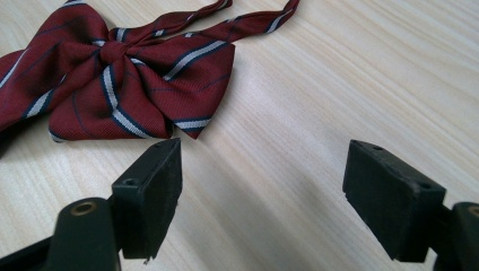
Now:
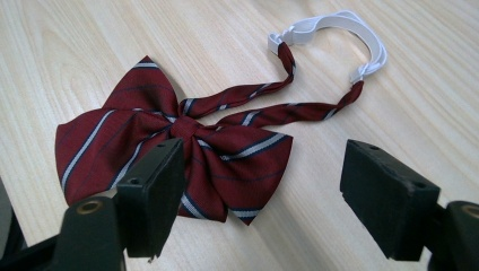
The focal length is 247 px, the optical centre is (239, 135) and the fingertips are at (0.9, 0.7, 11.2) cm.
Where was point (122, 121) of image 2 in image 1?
[43, 50]
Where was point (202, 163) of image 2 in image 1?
[137, 78]
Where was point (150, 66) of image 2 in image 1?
[78, 3]
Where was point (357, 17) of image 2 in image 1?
out of view
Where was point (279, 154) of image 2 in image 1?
[221, 59]
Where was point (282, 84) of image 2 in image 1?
[220, 3]
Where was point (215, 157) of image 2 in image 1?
[150, 72]
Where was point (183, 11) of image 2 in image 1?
out of view
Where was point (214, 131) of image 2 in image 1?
[146, 46]
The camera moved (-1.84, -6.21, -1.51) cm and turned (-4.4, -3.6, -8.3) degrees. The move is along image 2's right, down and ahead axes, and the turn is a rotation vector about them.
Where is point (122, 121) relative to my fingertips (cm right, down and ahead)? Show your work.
Same point in image 1: (43, 50)
Lens distortion: small
With the camera's turn undone = (43, 50) rotated by (4.4, 3.6, 8.3) degrees = (76, 6)
Parallax in y = 6 - 121 = -115 px
Pixels from centre = 6 - 135 = -129 px
Depth = (focal length × move down - pixels from centre × move ahead) / parallax = (247 × (-6.21) - (-129) × (-1.51)) / (-115) = (-1533.87 - 194.79) / (-115) = -1728.66 / (-115) = 15.0 cm
Right of the camera = (x - centre x) × depth / focal length = (122 - 239) × 15.0 / 247 = -7.1 cm
Down from the camera = (y - centre y) × depth / focal length = (121 - 135) × 15.0 / 247 = -0.9 cm
Offset = (right, down, depth) - fingertips = (-7.1, -0.9, 15.0) - (0.9, 0.7, 11.2) = (-8.0, -1.6, 3.8) cm
Between the fingers? no
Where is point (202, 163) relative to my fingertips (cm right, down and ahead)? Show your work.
Same point in image 1: (137, 78)
Lens distortion: small
With the camera's turn undone = (137, 78) rotated by (4.4, 3.6, 8.3) degrees = (163, 46)
Parallax in y = 46 - 163 = -117 px
Pixels from centre = 46 - 135 = -89 px
Depth = (focal length × move down - pixels from centre × move ahead) / parallax = (247 × (-6.21) - (-89) × (-1.51)) / (-117) = (-1533.87 - 134.39) / (-117) = -1668.26 / (-117) = 14.3 cm
Right of the camera = (x - centre x) × depth / focal length = (202 - 239) × 14.3 / 247 = -2.1 cm
Down from the camera = (y - centre y) × depth / focal length = (163 - 135) × 14.3 / 247 = 1.6 cm
Offset = (right, down, depth) - fingertips = (-2.1, 1.6, 14.3) - (0.9, 0.7, 11.2) = (-3.0, 0.9, 3.1) cm
Between the fingers? no
